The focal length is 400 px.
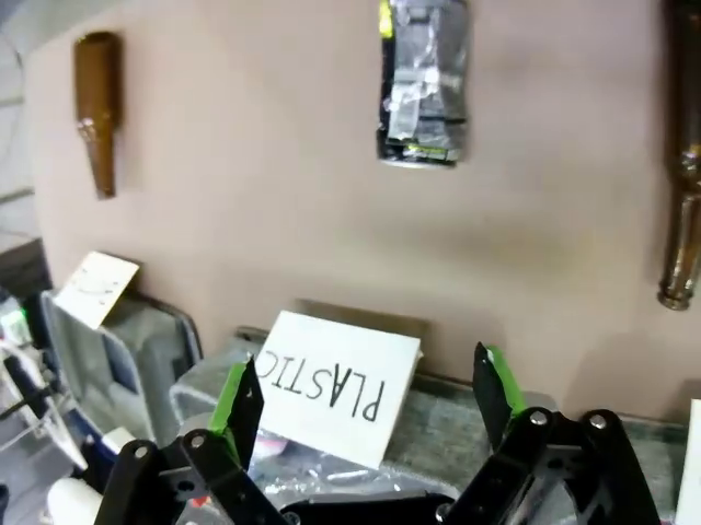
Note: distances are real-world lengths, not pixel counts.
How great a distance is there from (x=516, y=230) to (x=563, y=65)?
0.12m

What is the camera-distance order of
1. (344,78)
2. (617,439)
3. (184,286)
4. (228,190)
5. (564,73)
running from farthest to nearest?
(184,286), (228,190), (344,78), (564,73), (617,439)

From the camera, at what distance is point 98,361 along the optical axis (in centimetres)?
57.8

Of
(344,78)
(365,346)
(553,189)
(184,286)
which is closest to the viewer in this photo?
(553,189)

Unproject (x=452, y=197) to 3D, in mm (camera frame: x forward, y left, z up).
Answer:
(266, -70, 49)

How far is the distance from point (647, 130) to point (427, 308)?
20.7 cm

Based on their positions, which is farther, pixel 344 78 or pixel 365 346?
pixel 365 346

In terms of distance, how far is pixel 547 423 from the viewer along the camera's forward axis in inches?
3.74

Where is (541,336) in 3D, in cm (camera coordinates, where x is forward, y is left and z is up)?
(27.1, -14.2, -5.0)

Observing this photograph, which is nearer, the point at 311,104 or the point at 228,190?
the point at 311,104

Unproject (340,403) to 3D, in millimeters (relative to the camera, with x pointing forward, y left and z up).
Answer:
(276, 7, -96)

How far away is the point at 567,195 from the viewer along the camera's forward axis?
0.755 ft

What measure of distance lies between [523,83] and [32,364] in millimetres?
1787

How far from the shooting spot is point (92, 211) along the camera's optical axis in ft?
1.55

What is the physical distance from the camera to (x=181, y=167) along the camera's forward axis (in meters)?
0.37

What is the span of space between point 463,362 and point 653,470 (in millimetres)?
182

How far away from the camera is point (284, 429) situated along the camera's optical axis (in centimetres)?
27.7

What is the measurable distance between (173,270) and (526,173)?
1.225 feet

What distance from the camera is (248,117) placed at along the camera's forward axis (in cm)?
31.3

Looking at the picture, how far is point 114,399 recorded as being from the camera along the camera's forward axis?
0.58 m

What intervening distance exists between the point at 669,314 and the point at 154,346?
0.48 meters

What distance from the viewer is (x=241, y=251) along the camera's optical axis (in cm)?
36.9

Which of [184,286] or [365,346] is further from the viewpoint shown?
[184,286]
